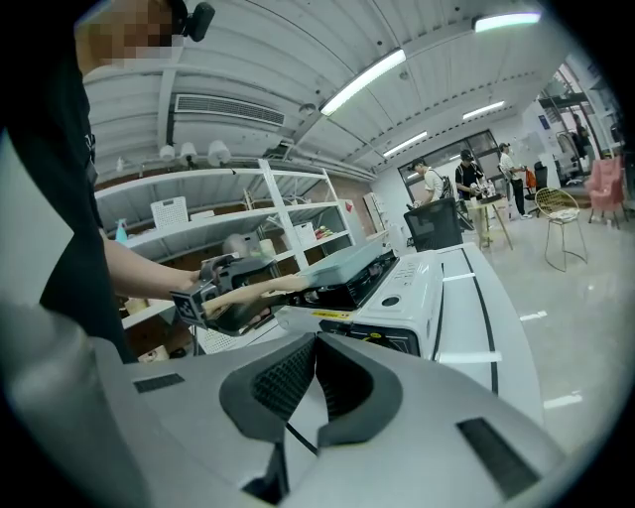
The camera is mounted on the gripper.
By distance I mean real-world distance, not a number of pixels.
**Between pixel (x=367, y=166) and pixel (x=252, y=186), what's the distance? Roughly is fine.**
Close to 15 ft.

**How far from the camera would you say pixel (x=388, y=185) is? Roughly is fine.**
Somewhere near 15 ft.

**checking depth order, pixel (x=379, y=361) or pixel (x=216, y=306) nearer the camera?**
Pixel (x=379, y=361) is in front.

